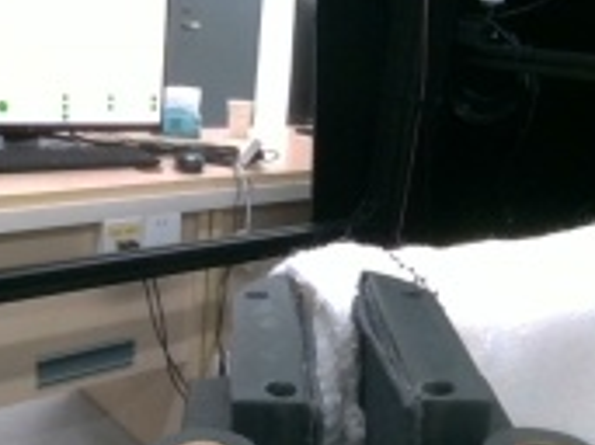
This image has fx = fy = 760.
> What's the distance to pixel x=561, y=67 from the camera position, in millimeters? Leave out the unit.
1238
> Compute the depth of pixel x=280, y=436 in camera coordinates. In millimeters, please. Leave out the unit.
75
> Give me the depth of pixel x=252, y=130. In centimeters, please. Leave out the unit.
203.4
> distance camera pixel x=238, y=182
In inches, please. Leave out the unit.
62.4
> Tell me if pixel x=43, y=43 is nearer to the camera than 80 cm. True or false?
false
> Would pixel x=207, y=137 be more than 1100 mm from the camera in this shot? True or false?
true
